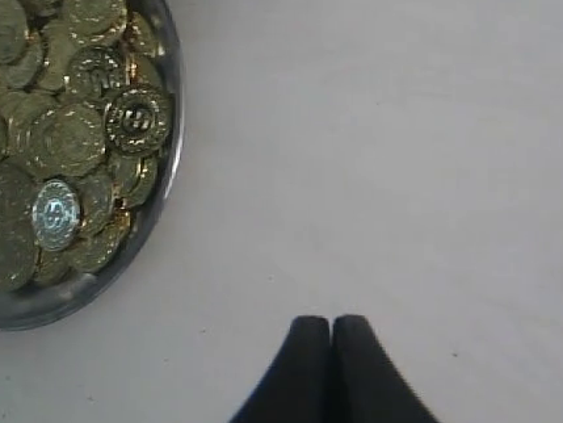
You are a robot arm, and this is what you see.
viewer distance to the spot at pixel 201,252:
29.4 cm
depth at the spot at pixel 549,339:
22.8 cm
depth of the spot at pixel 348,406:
8.8 cm
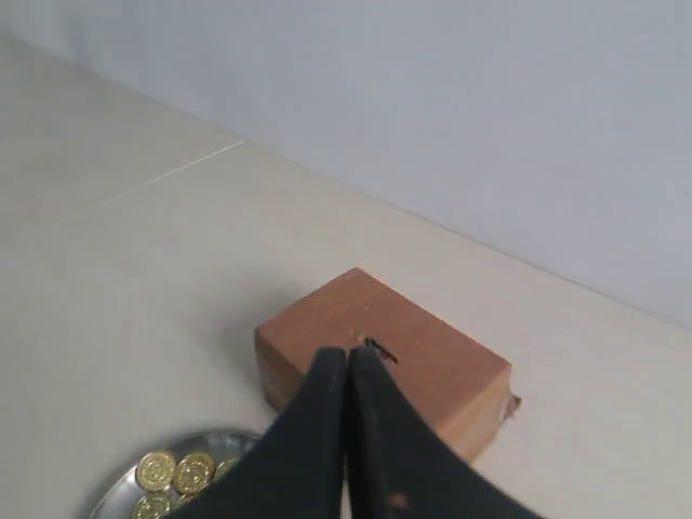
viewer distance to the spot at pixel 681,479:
46.4 cm
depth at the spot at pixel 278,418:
8.5 cm
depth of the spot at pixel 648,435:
50.2 cm
